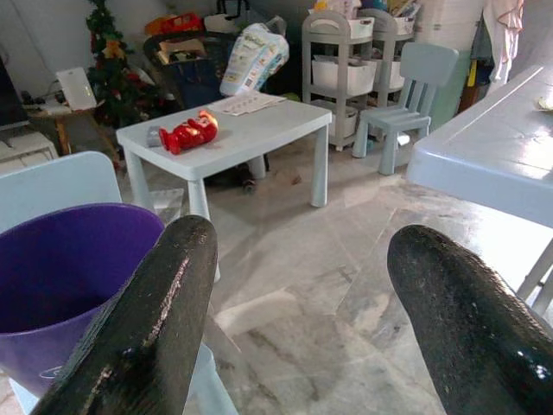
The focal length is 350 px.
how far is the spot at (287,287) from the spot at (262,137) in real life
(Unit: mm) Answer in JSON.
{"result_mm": 521}
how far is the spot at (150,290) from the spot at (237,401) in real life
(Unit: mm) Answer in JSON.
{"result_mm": 961}
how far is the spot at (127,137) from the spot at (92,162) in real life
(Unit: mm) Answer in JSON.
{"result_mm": 574}
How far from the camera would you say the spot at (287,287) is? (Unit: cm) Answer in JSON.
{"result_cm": 121.1}
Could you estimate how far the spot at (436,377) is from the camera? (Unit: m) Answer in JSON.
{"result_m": 0.079}
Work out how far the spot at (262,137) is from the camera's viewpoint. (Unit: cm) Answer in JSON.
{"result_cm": 119.5}
